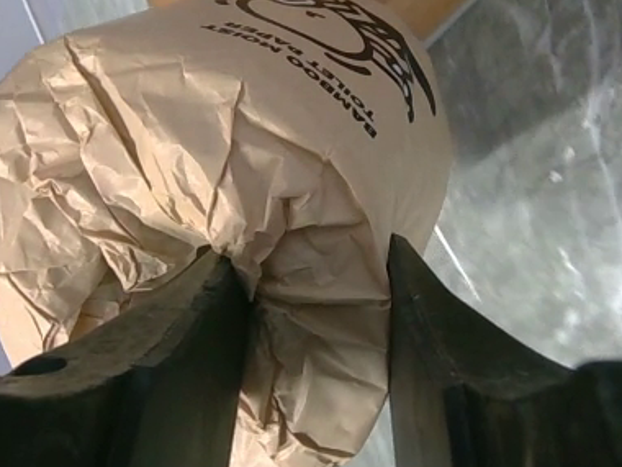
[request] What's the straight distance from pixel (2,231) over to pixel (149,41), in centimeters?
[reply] 5.1 cm
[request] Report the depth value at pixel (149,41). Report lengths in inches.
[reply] 4.8 in
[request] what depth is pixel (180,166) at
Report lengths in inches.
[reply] 4.5 in
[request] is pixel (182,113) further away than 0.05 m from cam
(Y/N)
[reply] Y
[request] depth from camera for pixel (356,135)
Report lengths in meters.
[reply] 0.123 m
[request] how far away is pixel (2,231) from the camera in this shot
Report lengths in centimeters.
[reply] 13.5 cm
